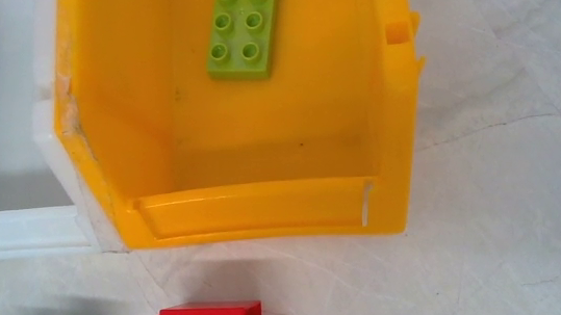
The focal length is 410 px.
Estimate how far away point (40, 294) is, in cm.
22.7
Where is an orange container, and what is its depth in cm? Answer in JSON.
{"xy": [249, 204], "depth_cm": 16.5}
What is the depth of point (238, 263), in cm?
20.4
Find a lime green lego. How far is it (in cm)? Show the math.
Position in the image: (243, 18)
Endpoints: (214, 16), (273, 21)
Size in the image = sqrt((273 - 214)^2 + (21 - 16)^2) = 59 px
Physical size ≈ 3.0 cm
Distance = focal length * physical size / size in the image = 410 * 3.0 / 59 = 20.8 cm
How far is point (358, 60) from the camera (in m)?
0.20
